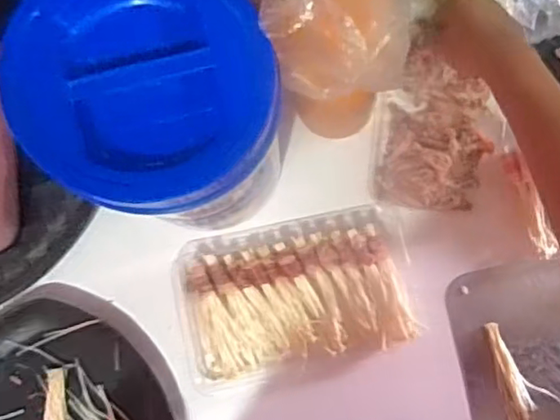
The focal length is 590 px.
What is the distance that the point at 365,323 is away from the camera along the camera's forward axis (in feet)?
1.876

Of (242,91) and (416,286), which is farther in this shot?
(416,286)

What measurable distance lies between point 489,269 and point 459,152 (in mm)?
125

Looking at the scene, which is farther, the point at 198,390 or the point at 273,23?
the point at 198,390

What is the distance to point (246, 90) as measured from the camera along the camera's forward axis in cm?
40.8

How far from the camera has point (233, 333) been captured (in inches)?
22.97

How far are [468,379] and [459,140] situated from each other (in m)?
0.245

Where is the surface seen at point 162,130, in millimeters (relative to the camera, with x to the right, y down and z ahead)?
(-72, -50, 411)

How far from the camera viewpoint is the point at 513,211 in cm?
58.6

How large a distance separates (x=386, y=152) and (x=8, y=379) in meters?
0.416

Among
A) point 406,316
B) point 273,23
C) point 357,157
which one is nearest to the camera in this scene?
point 273,23

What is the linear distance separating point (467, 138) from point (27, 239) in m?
0.437

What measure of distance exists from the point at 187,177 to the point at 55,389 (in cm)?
29.8

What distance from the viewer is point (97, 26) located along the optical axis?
0.421 m

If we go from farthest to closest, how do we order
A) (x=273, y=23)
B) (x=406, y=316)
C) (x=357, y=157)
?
(x=357, y=157)
(x=406, y=316)
(x=273, y=23)

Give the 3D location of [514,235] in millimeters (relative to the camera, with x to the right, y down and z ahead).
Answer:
(243, 26, 582)

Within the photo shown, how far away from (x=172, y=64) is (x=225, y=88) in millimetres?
38

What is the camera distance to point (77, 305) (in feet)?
1.973

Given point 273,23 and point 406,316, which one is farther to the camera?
point 406,316

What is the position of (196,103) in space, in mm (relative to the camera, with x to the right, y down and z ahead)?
(-51, -68, 413)

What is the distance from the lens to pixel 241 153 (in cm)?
40.6

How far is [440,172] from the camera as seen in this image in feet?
1.849

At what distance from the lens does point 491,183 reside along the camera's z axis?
593mm
